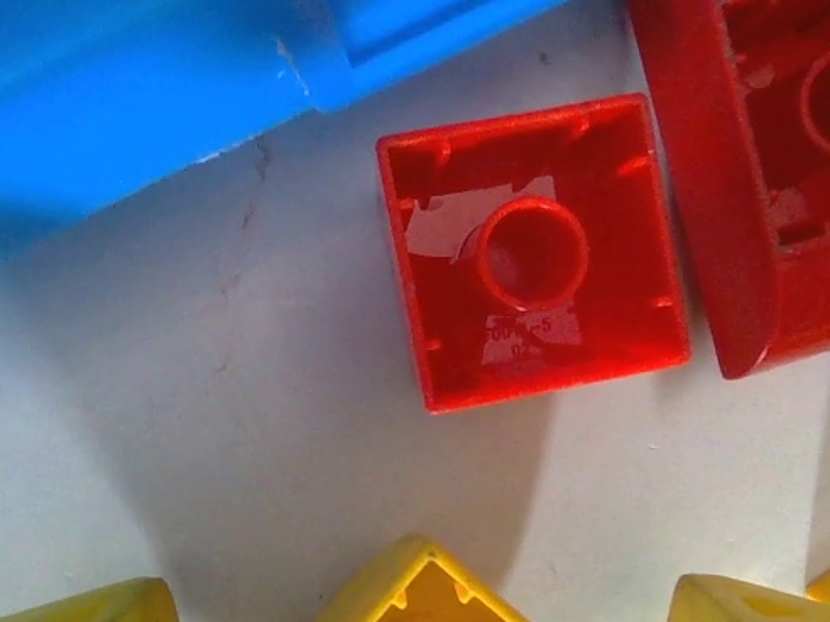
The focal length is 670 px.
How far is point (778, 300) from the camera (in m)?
0.079
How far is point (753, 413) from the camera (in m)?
0.102
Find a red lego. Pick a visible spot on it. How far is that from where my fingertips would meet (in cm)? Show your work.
Where the fingertips would meet: pixel (422, 611), depth ≈ 9.4 cm
Red lego: pixel (536, 267), depth ≈ 8.6 cm
Forward = object depth - fingertip depth = 8.6 - 9.4 = -0.8 cm
Right of the fingertips ≈ 1.5 cm
Down from the fingertips ≈ -4.7 cm
Distance = √(forward² + right² + down²) = √((-0.8)² + 1.5² + (-4.7)²) = 5.0 cm
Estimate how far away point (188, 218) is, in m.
0.095
